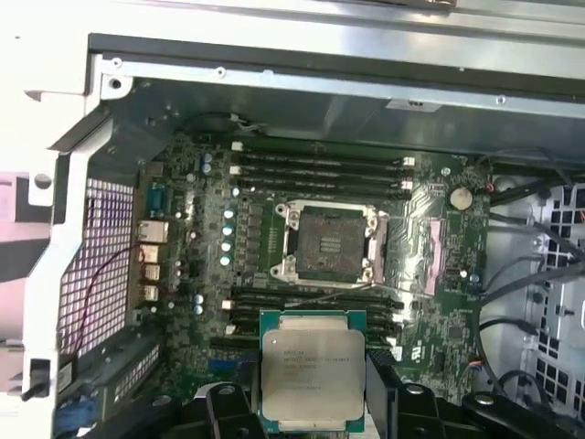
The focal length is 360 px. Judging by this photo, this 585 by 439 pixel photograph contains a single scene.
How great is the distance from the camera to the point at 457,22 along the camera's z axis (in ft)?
1.152

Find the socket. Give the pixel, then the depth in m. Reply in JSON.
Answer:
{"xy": [329, 241], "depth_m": 0.325}

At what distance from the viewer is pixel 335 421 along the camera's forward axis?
15.0 cm

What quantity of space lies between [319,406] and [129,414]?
8.1cm

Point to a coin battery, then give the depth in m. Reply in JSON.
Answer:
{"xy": [459, 196], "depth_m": 0.323}

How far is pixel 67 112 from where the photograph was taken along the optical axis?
17.5 centimetres

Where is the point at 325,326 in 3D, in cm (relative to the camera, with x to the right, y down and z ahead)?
(1.5, 4.3, 15.3)

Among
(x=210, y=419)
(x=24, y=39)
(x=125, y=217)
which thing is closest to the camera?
(x=210, y=419)

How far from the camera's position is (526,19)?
351 millimetres

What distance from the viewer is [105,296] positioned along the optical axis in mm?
251

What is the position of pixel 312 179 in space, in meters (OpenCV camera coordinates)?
(0.019, -0.040, 0.324)

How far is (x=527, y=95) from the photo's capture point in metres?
0.177

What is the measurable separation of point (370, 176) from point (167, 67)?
0.202 m

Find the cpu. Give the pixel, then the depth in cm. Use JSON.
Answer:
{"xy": [313, 370], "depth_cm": 14.9}

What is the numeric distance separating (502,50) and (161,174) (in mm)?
345

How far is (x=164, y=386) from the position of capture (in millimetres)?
325

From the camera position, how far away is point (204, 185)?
0.325 m

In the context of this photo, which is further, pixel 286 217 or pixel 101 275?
pixel 286 217

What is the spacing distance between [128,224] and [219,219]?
76 mm

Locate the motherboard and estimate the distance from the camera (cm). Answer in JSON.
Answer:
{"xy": [439, 303], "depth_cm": 33.1}

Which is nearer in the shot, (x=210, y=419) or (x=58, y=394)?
(x=210, y=419)
